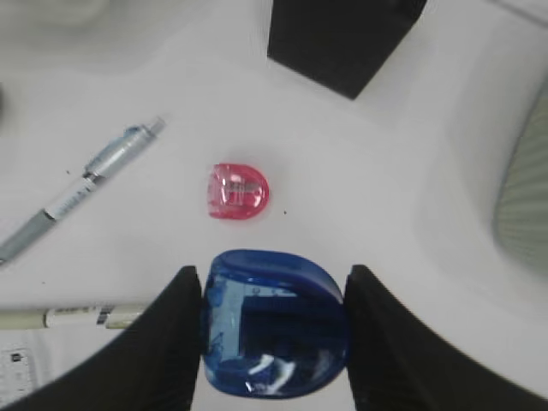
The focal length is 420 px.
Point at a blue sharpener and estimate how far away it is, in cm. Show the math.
Location: (274, 325)
Edges: (202, 324), (347, 324)
Size in the image = 347 − 202 = 145 px
Actual size ≈ 3.5 cm
Depth = focal length × actual size / size in the image = 420 × 3.5 / 145 = 10.1 cm
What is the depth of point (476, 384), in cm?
6.5
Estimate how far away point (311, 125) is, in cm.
30.1
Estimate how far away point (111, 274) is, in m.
0.284
